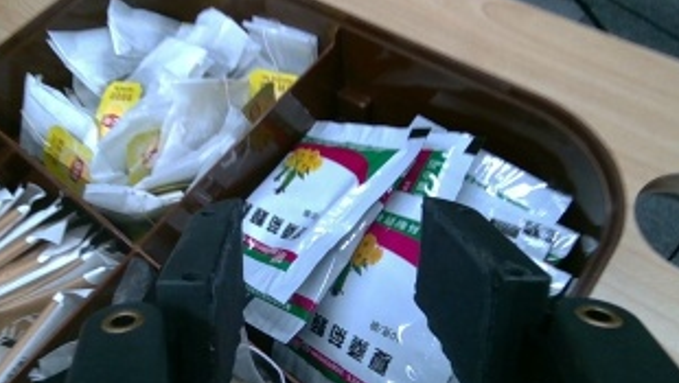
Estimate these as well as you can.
camera to the compartment box at (585, 173) distance pls
(Unit: centimeters)
17.0 cm

Estimate the camera's range to pixel (191, 1). (Unit: centimeters)
24.7 cm

depth from camera for pixel (112, 340)
(Unit: centimeters)
6.1 cm

Depth of pixel (395, 381) from the viewer in centimeters?
14.8 cm

What's the z-distance of pixel (235, 97) from the camera in centimeters?
20.1 cm

